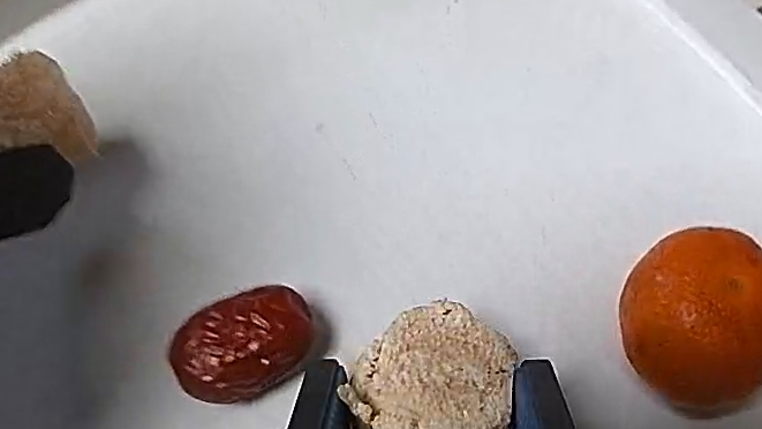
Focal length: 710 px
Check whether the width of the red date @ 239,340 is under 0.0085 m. No.
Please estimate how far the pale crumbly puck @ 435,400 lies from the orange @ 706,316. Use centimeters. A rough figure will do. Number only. 5
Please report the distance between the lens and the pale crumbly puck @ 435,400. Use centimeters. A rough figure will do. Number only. 11
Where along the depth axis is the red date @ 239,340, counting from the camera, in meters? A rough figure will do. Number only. 0.12
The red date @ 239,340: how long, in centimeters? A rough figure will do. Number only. 3
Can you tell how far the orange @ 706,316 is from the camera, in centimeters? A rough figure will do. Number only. 11
